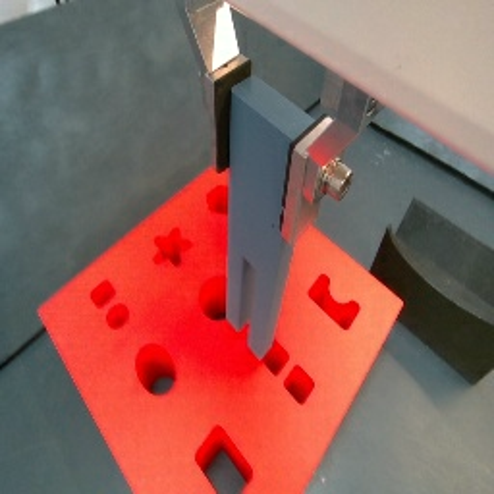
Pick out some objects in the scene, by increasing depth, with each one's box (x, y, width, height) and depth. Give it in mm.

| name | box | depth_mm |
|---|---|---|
| red board with holes | [41, 170, 360, 324] | 250 |
| black curved block | [370, 201, 124, 181] | 335 |

